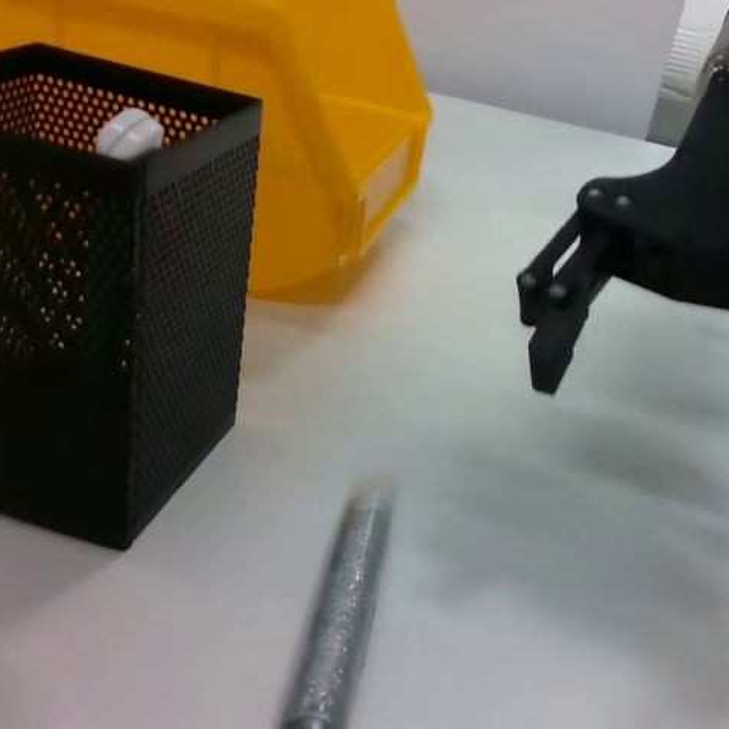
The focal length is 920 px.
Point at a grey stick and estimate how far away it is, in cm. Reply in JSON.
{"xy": [337, 609], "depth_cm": 23.4}
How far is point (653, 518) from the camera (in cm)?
30.9
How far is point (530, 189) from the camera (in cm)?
59.5
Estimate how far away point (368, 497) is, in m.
0.28
